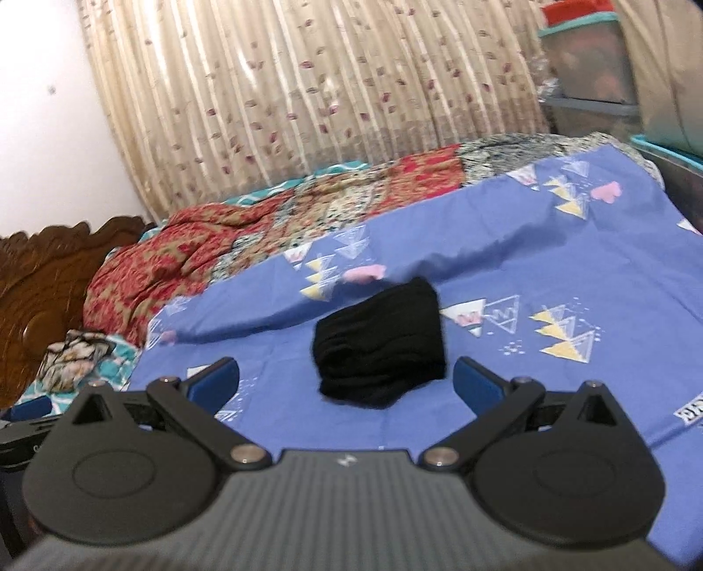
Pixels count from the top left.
Point to a blue patterned bedsheet.
(x=527, y=272)
Judge whether the surface at (x=589, y=281) lies more than 300 mm away from the camera. Return a boolean.
True
Where in the image can you see the black pants?
(x=380, y=345)
Which of the surface at (x=336, y=323) or the surface at (x=345, y=108) is the shorter distance from the camera?
The surface at (x=336, y=323).
